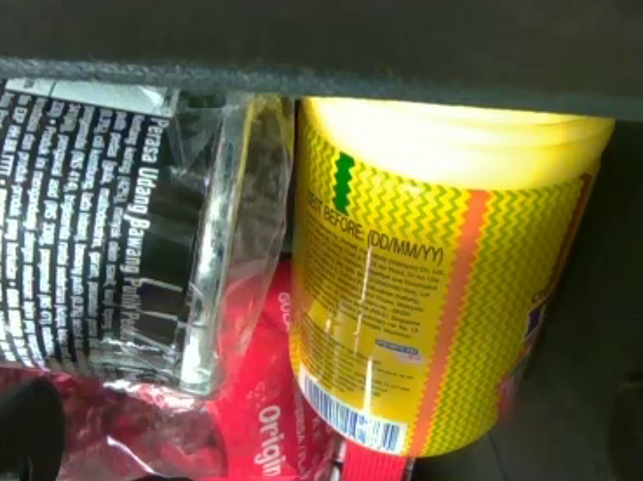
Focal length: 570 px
Prompt: How far is it from the fingertips to the can located at column 446, row 187, in centimetres? Just the number.
Response: 4.3

